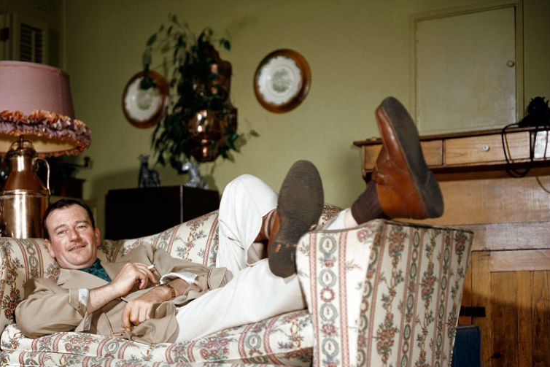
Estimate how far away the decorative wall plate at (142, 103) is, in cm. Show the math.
Edge pixels: (144, 70), (144, 129)
Physical size ≈ 36.9 cm
Size in pixels = 129 − 70 = 59 px
Focal length ≈ 750 px
Depth = focal length × physical size / size in pixels = 750 × 36.9 / 59 = 469.1 cm
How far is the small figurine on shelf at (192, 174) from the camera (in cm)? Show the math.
Edge pixels: (190, 159), (203, 188)
Physical size ≈ 18.0 cm
Size in pixels = √((203 − 190)² + (188 − 159)²) = 32 px
Depth = focal length × physical size / size in pixels = 750 × 18.0 / 32 = 421.9 cm
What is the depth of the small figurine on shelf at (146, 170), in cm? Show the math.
Edge pixels: (146, 155), (146, 187)
Physical size ≈ 19.0 cm
Size in pixels = 187 − 155 = 32 px
Depth = focal length × physical size / size in pixels = 750 × 19.0 / 32 = 445.3 cm
